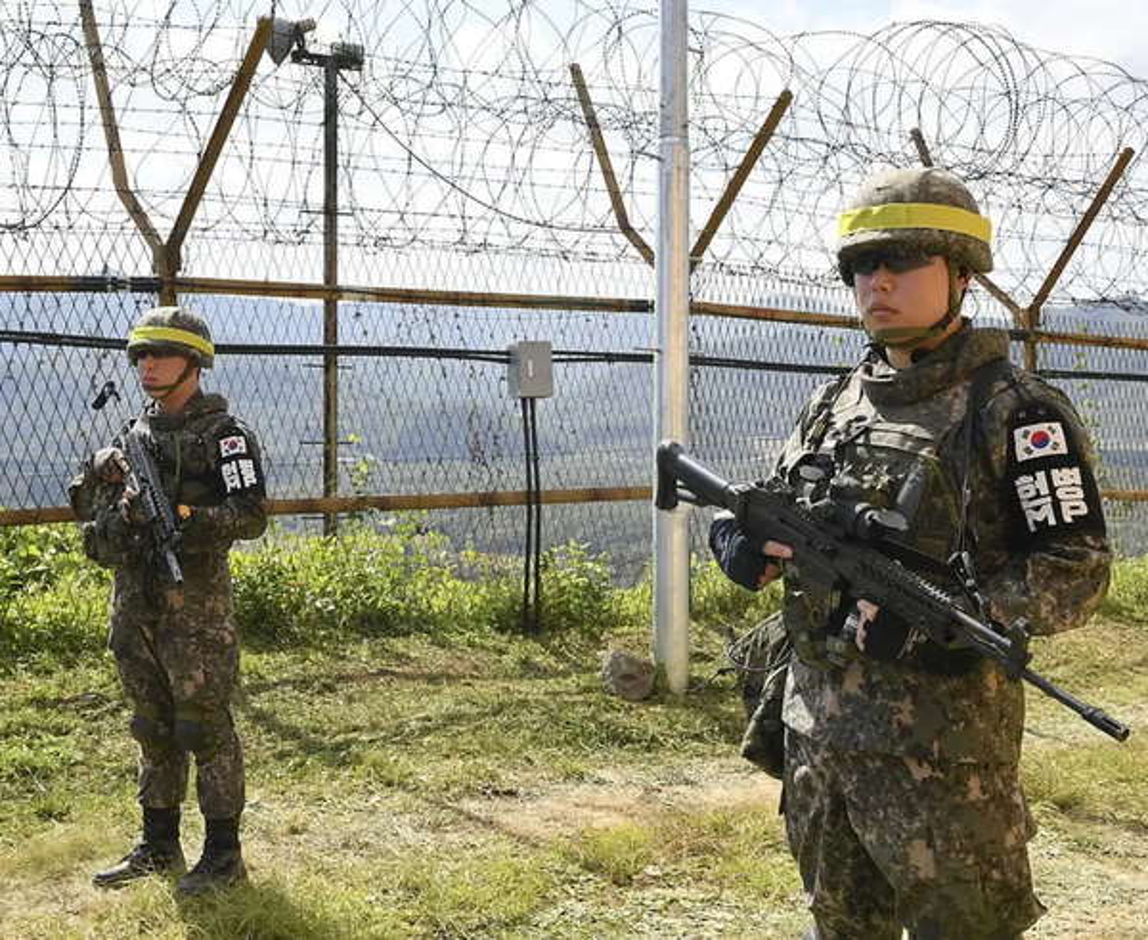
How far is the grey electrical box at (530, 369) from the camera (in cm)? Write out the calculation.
Opposite edges: (530, 340), (530, 399)
True size ≈ 30.9 cm
Size in pixels = 399 - 340 = 59 px
Focal length ≈ 1190 px
Depth = focal length · true size / size in pixels = 1190 · 30.9 / 59 = 623.2 cm
